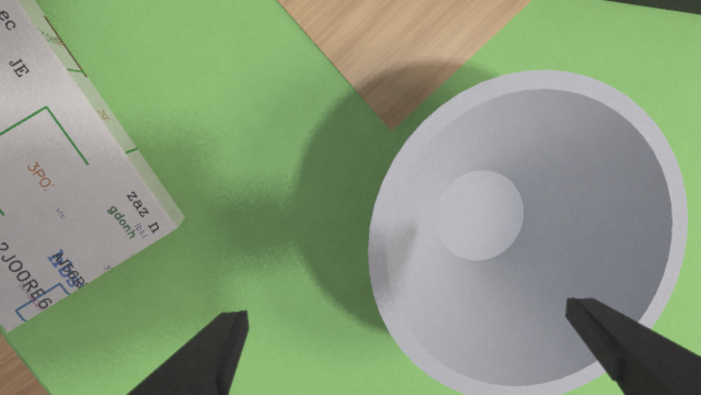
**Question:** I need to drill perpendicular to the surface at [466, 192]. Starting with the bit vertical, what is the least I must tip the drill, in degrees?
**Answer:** 0 deg

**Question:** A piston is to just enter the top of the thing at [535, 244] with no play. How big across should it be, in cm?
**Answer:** 8.0 cm

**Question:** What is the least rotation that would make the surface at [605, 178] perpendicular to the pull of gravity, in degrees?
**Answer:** 56 deg

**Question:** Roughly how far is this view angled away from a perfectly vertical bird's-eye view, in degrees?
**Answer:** 13 deg

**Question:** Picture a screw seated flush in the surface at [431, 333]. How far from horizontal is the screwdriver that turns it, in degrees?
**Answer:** 32 deg

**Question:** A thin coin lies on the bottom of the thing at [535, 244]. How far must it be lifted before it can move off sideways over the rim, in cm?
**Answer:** 3.7 cm

